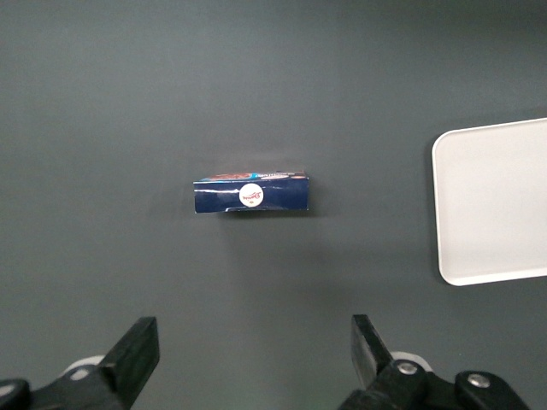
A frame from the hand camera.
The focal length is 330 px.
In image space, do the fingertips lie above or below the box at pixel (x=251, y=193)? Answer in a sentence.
The fingertips appear below the box at pixel (x=251, y=193) in the picture.
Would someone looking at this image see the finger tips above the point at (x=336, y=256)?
No.
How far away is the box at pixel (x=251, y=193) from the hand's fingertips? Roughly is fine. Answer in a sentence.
The Euclidean distance from the gripper fingertips to the box at pixel (x=251, y=193) is 28 cm.
